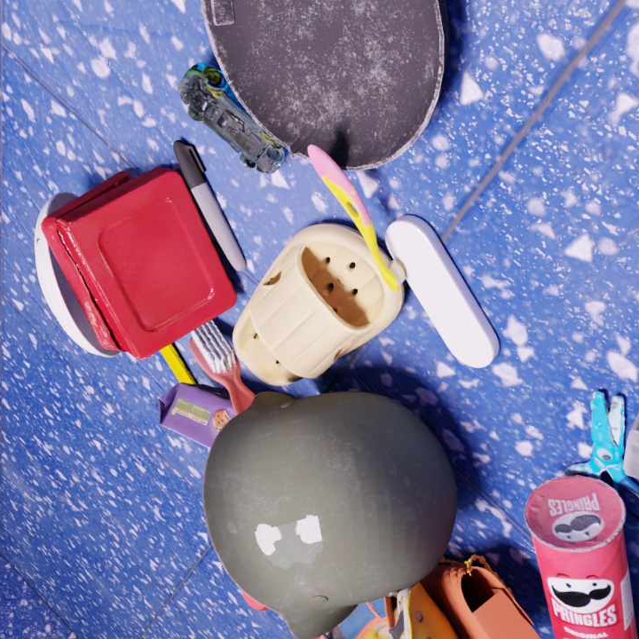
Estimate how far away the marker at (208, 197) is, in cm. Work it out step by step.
Edge pixels: (179, 140), (238, 271)
Physical span across the view ≈ 13.6 cm
Span in the image = √((238 - 179)² + (271 - 140)²) = 144 px
Focal length ≈ 810 px
Distance = focal length · physical span / span in the image = 810 · 13.6 / 144 = 76.5 cm
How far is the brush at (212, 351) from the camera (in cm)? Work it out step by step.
Edge pixels: (197, 328), (249, 407)
Physical span across the view ≈ 9.6 cm
Span in the image = √((249 - 197)² + (407 - 328)²) = 95 px
Distance = focal length · physical span / span in the image = 810 · 9.6 / 95 = 81.9 cm
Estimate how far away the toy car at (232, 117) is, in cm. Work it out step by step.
Edge pixels: (186, 71), (272, 172)
Physical span across the view ≈ 10.8 cm
Span in the image = √((272 - 186)² + (172 - 71)²) = 133 px
Distance = focal length · physical span / span in the image = 810 · 10.8 / 133 = 65.8 cm
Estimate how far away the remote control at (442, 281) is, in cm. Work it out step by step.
Edge pixels: (397, 218), (487, 366)
Physical span across the view ≈ 13.5 cm
Span in the image = √((487 - 397)² + (366 - 218)²) = 173 px
Distance = focal length · physical span / span in the image = 810 · 13.5 / 173 = 63.2 cm
